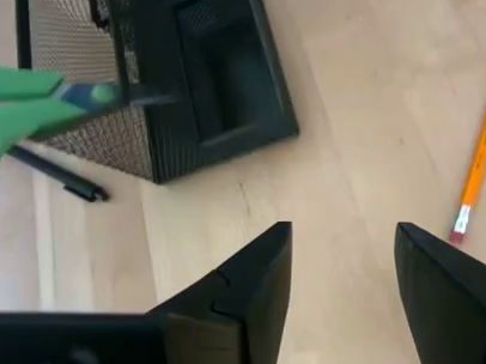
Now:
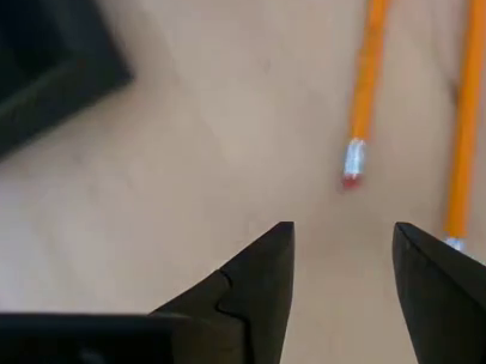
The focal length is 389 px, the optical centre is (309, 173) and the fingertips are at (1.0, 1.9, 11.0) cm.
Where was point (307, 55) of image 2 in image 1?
[433, 139]
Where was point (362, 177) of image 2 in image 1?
[466, 237]
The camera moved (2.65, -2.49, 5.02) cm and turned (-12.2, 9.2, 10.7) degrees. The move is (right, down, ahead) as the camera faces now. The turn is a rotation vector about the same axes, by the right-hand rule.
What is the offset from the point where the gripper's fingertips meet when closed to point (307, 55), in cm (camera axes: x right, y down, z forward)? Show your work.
Same point in image 1: (433, 139)
Lens distortion: small
Without the rotation = (433, 139) rotated by (12.2, -9.2, -10.7) degrees = (355, 38)
Shift in x = 355 - 307 = 48 px
Pixels from centre = 355 - 309 = 46 px
Depth = (focal length × move right - pixels from centre × move ahead) / shift = (389 × 2.65 - 46 × 5.02) / 48 = (1030.85 - 230.92) / 48 = 799.93 / 48 = 16.7 cm
Right of the camera = (x - centre x) × depth / focal length = (307 - 309) × 16.7 / 389 = -0.1 cm
Down from the camera = (y - centre y) × depth / focal length = (55 - 173) × 16.7 / 389 = -5.1 cm
From the fingertips = (right, down, depth) - fingertips = (-0.1, -5.1, 16.7) - (1.0, 1.9, 11.0) = (-1.1, -7.0, 5.7) cm
If I closed now, would that point be between the fingertips? no
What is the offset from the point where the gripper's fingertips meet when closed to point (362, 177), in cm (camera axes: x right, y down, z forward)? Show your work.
Same point in image 1: (466, 237)
Lens distortion: small
Without the rotation = (466, 237) rotated by (12.2, -9.2, -10.7) degrees = (398, 130)
Shift in y = 130 - 177 = -47 px
Pixels from centre = 130 - 173 = -43 px
Depth = (focal length × move down - pixels from centre × move ahead) / shift = (389 × (-2.49) - (-43) × 5.02) / (-47) = (-968.61 - (-215.86)) / (-47) = -752.75 / (-47) = 16.0 cm
Right of the camera = (x - centre x) × depth / focal length = (362 - 309) × 16.0 / 389 = 2.2 cm
Down from the camera = (y - centre y) × depth / focal length = (177 - 173) × 16.0 / 389 = 0.2 cm
From the fingertips = (right, down, depth) - fingertips = (2.2, 0.2, 16.0) - (1.0, 1.9, 11.0) = (1.2, -1.7, 5.0) cm
If I closed now, would that point be between the fingertips? no
